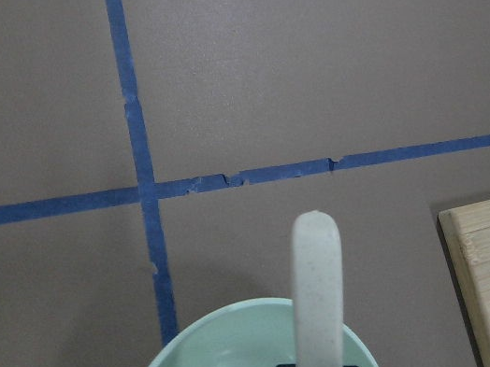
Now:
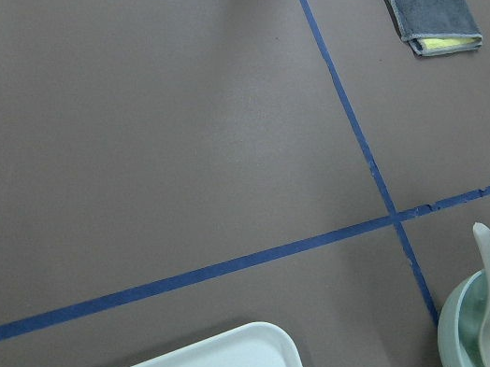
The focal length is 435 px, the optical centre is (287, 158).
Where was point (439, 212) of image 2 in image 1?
[240, 189]
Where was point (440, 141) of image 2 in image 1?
[280, 76]
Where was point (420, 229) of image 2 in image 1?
[193, 214]
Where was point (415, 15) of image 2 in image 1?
out of view
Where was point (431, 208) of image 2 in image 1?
[227, 181]
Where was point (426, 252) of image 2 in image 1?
[194, 254]
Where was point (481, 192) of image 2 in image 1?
[332, 164]
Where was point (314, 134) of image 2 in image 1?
[28, 38]
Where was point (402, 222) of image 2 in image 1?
[160, 200]
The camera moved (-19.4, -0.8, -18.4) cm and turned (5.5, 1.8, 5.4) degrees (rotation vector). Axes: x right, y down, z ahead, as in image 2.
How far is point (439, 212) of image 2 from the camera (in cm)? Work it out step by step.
Same point in image 1: (240, 189)
Lens distortion: small
With the camera's turn undone = (240, 189) rotated by (-5.5, -1.8, -5.4) degrees = (231, 237)
Parallax in x = 231 - 439 = -208 px
Pixels from centre = 231 - 287 = -56 px
Depth = (focal length * move right - pixels from centre * move ahead) / parallax = (435 * (-19.4) - (-56) * (-18.4)) / (-208) = (-8439 - 1030.4) / (-208) = -9469.4 / (-208) = 45.5 cm
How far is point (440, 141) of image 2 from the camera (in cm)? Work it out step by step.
Same point in image 1: (280, 76)
Lens distortion: small
With the camera's turn undone = (280, 76) rotated by (-5.5, -1.8, -5.4) degrees = (261, 120)
Parallax in x = 261 - 440 = -179 px
Pixels from centre = 261 - 287 = -26 px
Depth = (focal length * move right - pixels from centre * move ahead) / parallax = (435 * (-19.4) - (-26) * (-18.4)) / (-179) = (-8439 - 478.4) / (-179) = -8917.4 / (-179) = 49.8 cm
